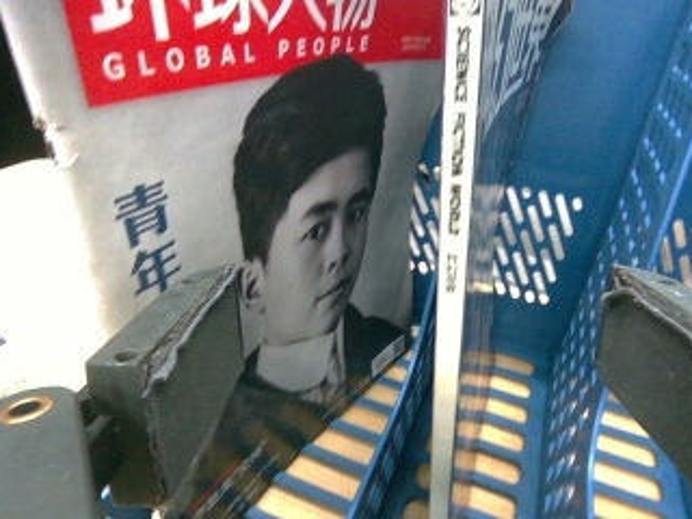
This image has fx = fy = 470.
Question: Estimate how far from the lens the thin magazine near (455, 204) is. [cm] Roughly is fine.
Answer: 11 centimetres

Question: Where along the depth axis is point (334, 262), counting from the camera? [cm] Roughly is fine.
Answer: 25 centimetres

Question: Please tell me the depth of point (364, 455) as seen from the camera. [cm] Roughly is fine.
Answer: 28 centimetres

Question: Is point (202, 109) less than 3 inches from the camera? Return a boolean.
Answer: false

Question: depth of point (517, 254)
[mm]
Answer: 325 millimetres

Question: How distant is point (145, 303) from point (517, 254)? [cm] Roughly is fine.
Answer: 25 centimetres

